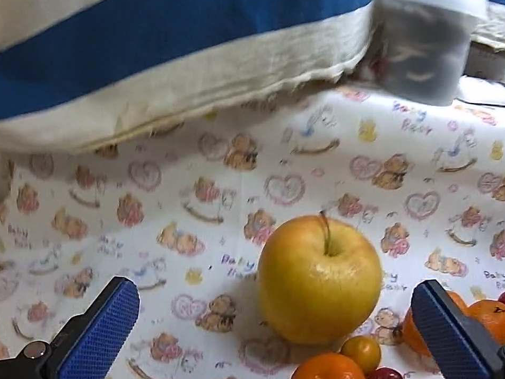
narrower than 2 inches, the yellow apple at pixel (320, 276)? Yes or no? no
